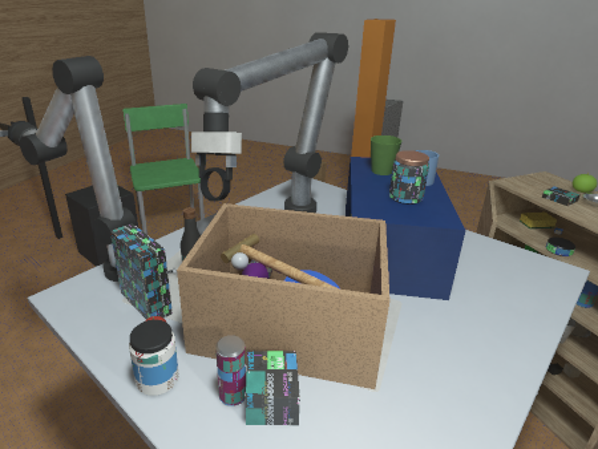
> How far off is the box at (271,388) from whoever took this picture? Use cm. Just the number.
77.3
> How far off is the cup at (384,153) from whoever took this picture? Use cm. Just the number.
127.0
> How far off is the spot at (173,319) from whoever took this picture? Use cm. Just the number.
101.2
> How far off is the jar at (409,177) from whoever took this picture? Use cm. Just the number.
110.1
> How far off is the spot at (342,197) from whoever took this picture? Use cm. Just the number.
164.9
> How far off is the spot at (306,183) from whoever took this picture? Use cm. Just the number.
145.5
